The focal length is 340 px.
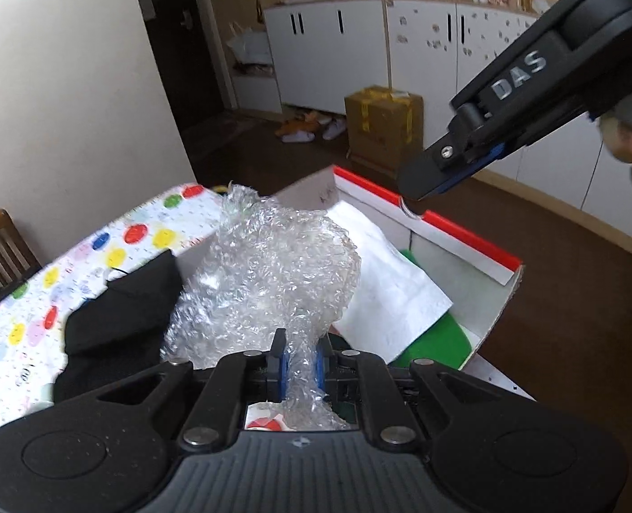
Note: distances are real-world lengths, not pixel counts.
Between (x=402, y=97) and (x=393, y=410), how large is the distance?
1.782m

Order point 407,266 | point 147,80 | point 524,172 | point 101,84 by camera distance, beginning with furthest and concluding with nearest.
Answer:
point 524,172, point 147,80, point 101,84, point 407,266

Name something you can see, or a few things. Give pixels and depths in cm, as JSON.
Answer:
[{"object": "spotted tabletop", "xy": [34, 308], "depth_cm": 37.6}, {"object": "black cloth", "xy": [123, 311], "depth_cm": 19.9}, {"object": "bubble wrap", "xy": [268, 281], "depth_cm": 15.2}, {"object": "open box", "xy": [474, 237], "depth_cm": 23.2}]

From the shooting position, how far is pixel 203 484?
4.3 cm

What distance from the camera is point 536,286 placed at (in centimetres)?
113.6

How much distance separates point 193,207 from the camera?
0.493 m

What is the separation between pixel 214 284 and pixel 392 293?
121 mm

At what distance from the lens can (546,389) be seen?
2.775 ft

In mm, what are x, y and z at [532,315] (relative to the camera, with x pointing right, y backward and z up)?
(808, -1050, -220)

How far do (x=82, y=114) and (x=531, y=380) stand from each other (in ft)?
5.655

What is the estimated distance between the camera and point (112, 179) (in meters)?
1.040

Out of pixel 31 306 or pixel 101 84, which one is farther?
pixel 101 84

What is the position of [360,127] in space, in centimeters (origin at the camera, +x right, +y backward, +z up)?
(24.1, -169.7, 69.1)

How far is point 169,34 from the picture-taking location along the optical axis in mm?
2099

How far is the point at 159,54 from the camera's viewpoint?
2.121 m

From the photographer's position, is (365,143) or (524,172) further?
(365,143)

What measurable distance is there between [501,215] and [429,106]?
2.248 ft

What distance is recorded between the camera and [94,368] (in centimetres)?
17.2
